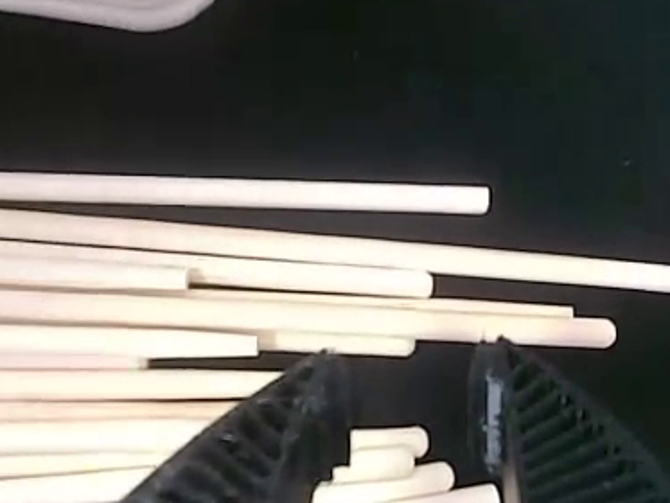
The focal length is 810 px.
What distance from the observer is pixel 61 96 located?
171 mm

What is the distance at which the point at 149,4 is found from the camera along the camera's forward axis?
0.569 feet

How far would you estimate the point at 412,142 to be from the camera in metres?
0.170

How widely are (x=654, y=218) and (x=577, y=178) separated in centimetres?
1.8

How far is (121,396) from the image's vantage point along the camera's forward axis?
157mm

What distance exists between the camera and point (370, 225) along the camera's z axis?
0.165 meters

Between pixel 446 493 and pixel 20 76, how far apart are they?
119mm

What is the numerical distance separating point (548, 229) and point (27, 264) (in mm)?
102

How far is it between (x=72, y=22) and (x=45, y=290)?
5.7 centimetres

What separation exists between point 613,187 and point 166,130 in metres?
0.094

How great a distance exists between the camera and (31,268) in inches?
6.29

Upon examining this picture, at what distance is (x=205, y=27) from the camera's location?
17.5cm

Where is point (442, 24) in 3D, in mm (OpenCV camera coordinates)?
(23, -49, 176)

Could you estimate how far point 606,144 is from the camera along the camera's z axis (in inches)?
6.71

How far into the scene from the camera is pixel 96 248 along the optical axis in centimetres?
16.1

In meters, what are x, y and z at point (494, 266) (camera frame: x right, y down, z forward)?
(0.032, 0.003, 0.161)

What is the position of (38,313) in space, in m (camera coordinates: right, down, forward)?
(-0.055, 0.012, 0.158)

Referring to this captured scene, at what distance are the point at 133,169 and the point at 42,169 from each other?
0.018 meters
